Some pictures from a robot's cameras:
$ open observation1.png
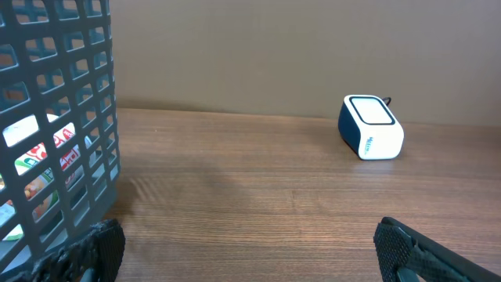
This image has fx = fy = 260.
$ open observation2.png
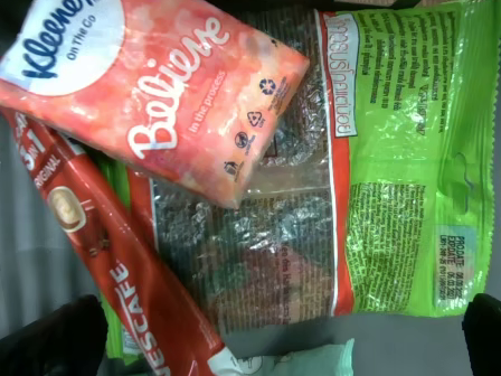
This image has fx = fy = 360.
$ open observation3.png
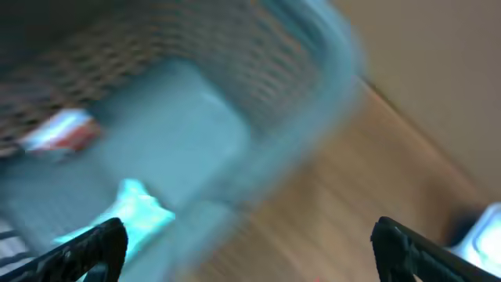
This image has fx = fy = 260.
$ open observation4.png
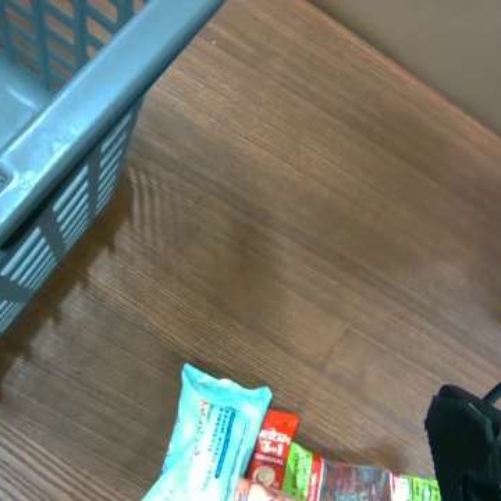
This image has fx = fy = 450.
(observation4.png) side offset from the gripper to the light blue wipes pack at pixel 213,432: 0.006 m to the right
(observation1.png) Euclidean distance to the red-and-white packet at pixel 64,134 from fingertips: 0.202 m
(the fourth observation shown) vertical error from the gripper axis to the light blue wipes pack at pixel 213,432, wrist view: 0.214 m down
